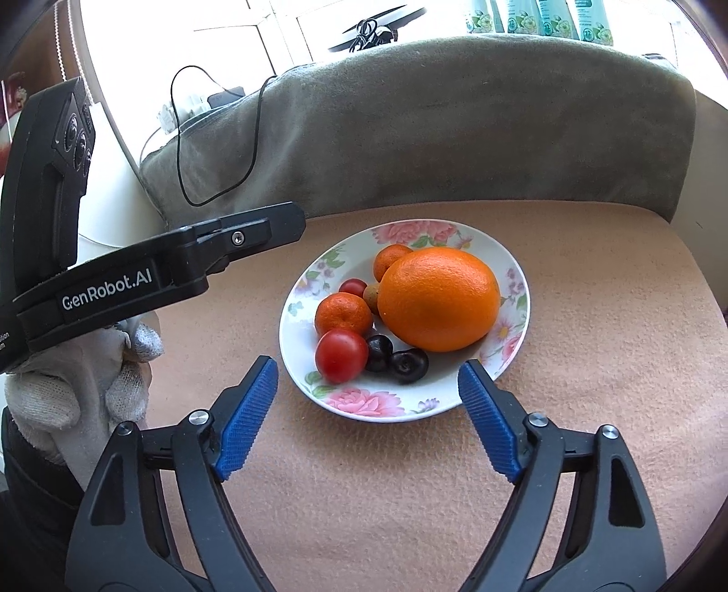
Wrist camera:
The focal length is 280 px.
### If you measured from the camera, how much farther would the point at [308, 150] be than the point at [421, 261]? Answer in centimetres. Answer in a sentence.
The depth offset of the point at [308, 150] relative to the point at [421, 261] is 10.4 cm.

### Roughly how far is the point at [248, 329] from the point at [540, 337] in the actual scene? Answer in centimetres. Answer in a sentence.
A string stretched from the point at [248, 329] to the point at [540, 337] would measure 25.2 cm.

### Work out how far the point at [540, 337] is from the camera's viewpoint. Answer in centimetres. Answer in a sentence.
From the lens, the point at [540, 337] is about 16.4 cm away.

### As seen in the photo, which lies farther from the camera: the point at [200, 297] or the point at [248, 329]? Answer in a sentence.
Between the point at [200, 297] and the point at [248, 329], the greater distance from the camera belongs to the point at [200, 297].

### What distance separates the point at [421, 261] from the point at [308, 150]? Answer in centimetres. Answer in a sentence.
The point at [421, 261] and the point at [308, 150] sit about 18.6 cm from each other.

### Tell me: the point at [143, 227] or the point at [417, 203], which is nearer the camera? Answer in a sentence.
When the point at [143, 227] and the point at [417, 203] are compared by distance to the camera, the closer is the point at [417, 203].

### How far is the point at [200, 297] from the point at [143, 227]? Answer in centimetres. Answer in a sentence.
The vector from the point at [200, 297] to the point at [143, 227] has a length of 27.6 cm.

